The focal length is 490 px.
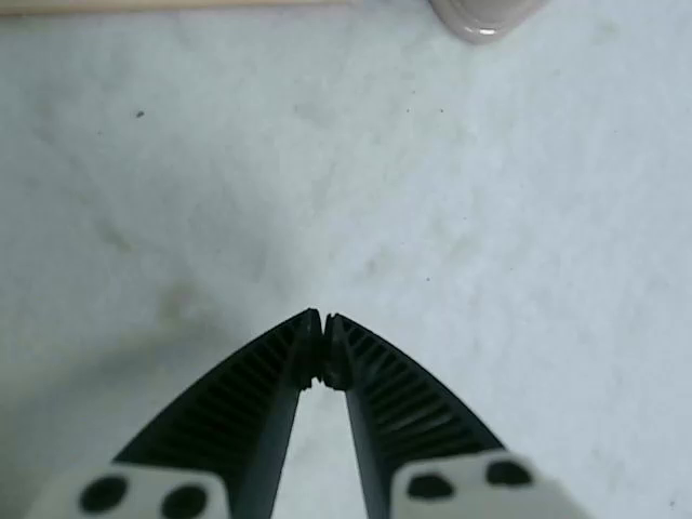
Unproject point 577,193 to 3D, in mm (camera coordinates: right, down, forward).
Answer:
(98, -30, 216)

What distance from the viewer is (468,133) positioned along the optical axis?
0.192 m

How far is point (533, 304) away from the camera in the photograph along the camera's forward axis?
0.206m

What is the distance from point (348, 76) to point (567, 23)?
0.114m

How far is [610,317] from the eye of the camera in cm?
22.5

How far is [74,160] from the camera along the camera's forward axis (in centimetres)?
13.7

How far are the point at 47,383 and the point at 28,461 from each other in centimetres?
2.2

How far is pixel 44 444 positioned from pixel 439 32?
19.0 cm

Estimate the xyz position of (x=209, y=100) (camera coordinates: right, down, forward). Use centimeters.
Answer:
(-4.6, -5.0, 15.2)

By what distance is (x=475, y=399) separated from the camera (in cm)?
19.5

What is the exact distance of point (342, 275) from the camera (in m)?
0.170

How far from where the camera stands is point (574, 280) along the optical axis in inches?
8.49

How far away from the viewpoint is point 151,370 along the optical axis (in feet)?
0.479

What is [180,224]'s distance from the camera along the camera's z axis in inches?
5.84

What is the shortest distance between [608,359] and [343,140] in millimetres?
159

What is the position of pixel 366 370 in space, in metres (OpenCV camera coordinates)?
(0.002, 0.024, 0.108)

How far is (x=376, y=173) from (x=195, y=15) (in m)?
0.076

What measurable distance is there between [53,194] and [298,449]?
10.8 centimetres

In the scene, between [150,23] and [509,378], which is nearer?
[150,23]

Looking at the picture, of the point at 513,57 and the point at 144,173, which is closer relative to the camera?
the point at 144,173
